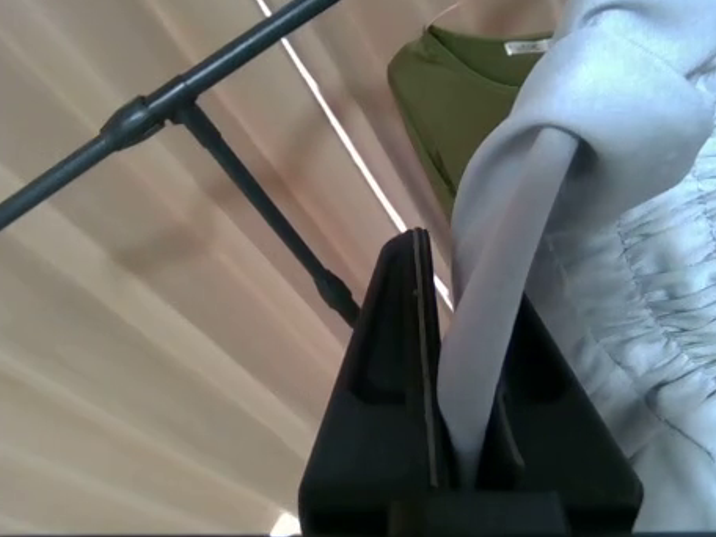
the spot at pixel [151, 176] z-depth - 0.759 metres
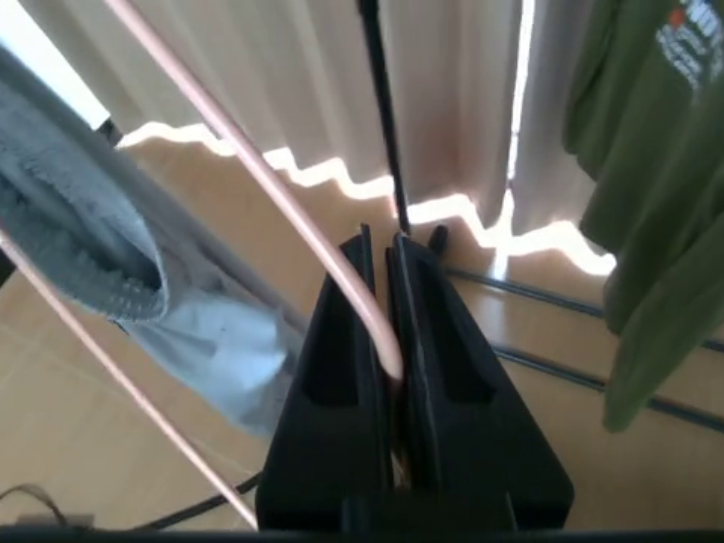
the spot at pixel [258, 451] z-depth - 1.090 metres
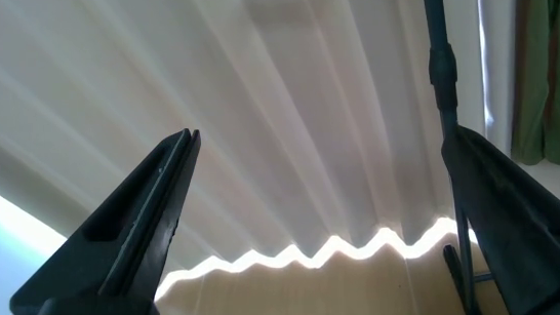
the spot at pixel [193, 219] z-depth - 1.162 metres
